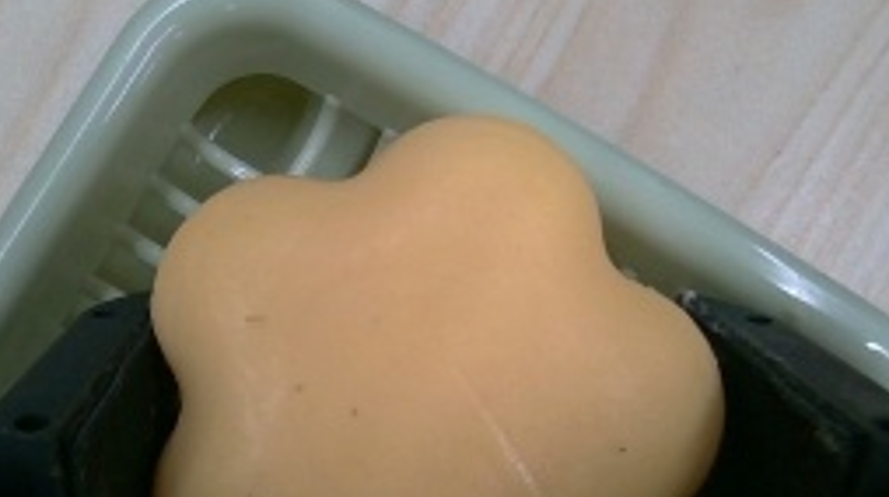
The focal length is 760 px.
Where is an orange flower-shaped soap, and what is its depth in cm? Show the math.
Pixel: (449, 390)
Edges: (183, 407), (719, 407)
Apparent span = 719 - 183 = 536 px
Physical span ≈ 5.7 cm
Distance = focal length · physical span / apparent span = 760 · 5.7 / 536 = 8.1 cm
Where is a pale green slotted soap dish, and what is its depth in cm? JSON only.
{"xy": [260, 75], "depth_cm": 11.7}
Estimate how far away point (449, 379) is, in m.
0.08
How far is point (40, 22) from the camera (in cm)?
13.3
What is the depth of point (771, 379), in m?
0.08
